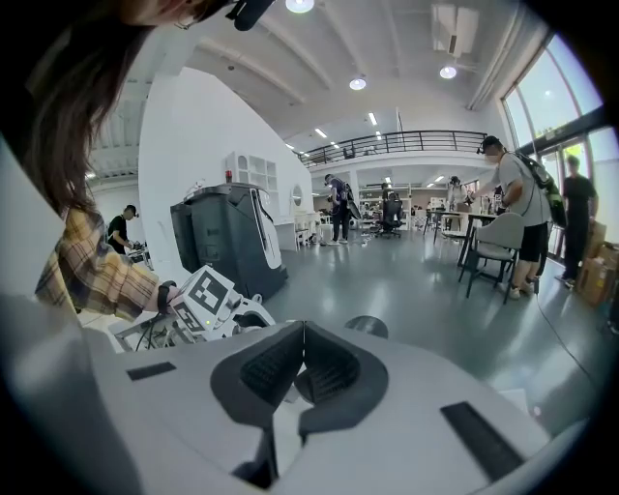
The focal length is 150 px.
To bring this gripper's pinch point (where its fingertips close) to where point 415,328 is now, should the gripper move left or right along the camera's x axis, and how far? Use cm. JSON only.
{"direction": "right", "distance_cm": 76.6}

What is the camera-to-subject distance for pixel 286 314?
44.78 inches

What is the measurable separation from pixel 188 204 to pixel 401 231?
17.963ft

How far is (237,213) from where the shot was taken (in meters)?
1.053

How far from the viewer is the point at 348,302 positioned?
4.051 feet

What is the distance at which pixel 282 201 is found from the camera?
3184 mm

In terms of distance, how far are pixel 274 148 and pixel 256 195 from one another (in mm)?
2499

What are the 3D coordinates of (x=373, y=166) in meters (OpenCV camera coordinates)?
(2.369, -2.965, 4.510)

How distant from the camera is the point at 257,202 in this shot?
122.0 centimetres

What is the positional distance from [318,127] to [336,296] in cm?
757.5

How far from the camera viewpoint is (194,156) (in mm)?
1578

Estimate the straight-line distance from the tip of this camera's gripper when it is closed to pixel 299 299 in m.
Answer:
1.315

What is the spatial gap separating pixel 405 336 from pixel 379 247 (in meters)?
2.285

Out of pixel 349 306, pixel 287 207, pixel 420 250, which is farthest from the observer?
pixel 287 207

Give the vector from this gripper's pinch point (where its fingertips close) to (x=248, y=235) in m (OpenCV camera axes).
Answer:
(-0.481, -0.174, 1.047)

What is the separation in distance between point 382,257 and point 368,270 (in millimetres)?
603

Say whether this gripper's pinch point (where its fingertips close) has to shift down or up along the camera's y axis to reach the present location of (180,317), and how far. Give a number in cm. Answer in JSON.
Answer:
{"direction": "down", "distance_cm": 5.4}

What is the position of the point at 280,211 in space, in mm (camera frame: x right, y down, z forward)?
(-576, -854, 3118)

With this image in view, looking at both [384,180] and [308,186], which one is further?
[384,180]

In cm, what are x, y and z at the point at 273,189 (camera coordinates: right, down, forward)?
(-69.6, -125.4, 282.3)

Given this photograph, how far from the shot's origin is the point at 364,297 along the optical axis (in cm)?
127.4

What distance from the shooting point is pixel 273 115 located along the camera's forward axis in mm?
4808

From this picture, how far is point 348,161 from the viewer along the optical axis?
15.724 ft

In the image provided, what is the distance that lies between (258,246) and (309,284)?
721 mm

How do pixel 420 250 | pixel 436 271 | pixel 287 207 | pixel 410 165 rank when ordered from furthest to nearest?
1. pixel 410 165
2. pixel 287 207
3. pixel 420 250
4. pixel 436 271

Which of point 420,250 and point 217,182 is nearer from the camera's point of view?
point 217,182

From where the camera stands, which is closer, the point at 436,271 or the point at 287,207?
the point at 436,271
